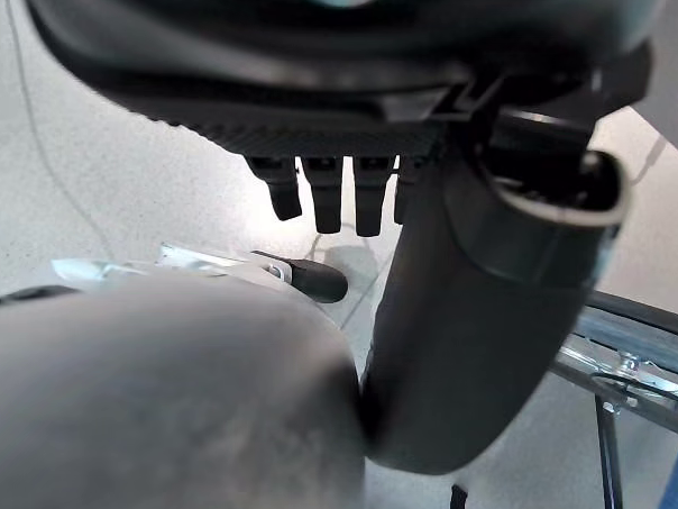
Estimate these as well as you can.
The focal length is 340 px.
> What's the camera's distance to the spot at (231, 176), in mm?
609 millimetres
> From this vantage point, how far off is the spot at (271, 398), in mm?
80 millimetres
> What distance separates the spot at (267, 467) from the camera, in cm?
7.0 centimetres
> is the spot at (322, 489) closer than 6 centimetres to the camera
No
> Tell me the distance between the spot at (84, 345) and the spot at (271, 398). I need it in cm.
4.1 centimetres
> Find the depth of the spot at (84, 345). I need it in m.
0.076 metres
